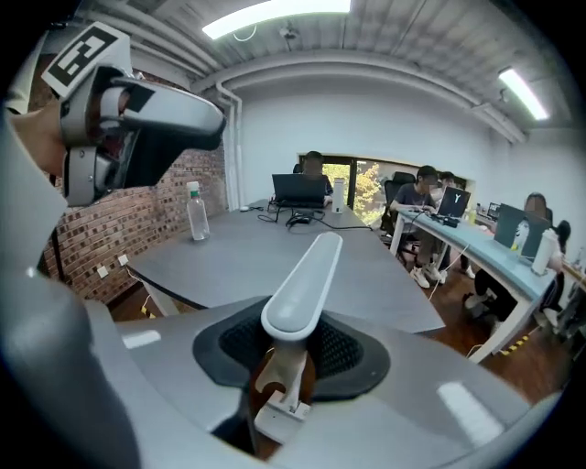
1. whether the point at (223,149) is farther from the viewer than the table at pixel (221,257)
Yes
